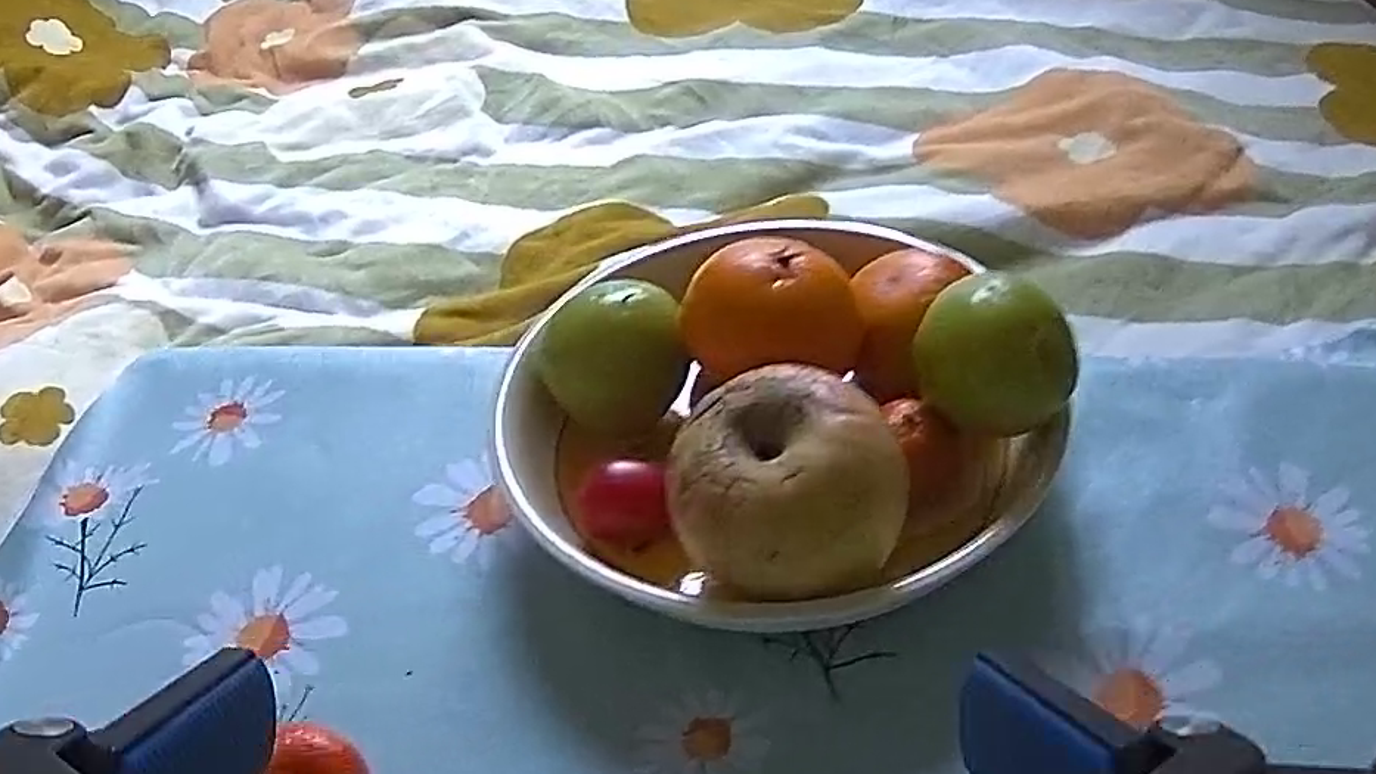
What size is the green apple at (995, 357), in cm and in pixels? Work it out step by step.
Actual size ≈ 5.0 cm
Edges: (995, 273), (995, 434)
Size in the image = 434 − 273 = 161 px
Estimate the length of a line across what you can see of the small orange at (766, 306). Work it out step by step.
Actual size ≈ 5.7 cm
Edges: (680, 311), (855, 302)
Size in the image = √((855 − 680)² + (311 − 302)²) = 175 px
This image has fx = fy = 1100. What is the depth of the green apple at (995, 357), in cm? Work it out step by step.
Depth = focal length × actual size / size in the image = 1100 × 5.0 / 161 = 34.2 cm
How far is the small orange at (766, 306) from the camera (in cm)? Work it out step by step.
Depth = focal length × actual size / size in the image = 1100 × 5.7 / 175 = 35.8 cm
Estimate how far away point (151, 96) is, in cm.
116.9
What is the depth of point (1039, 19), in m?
0.999
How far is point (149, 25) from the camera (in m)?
1.298
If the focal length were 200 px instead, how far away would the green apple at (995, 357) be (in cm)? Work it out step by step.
Depth = focal length × actual size / size in the image = 200 × 5.0 / 161 = 6.2 cm
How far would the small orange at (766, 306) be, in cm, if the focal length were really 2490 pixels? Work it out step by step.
Depth = focal length × actual size / size in the image = 2490 × 5.7 / 175 = 81.1 cm
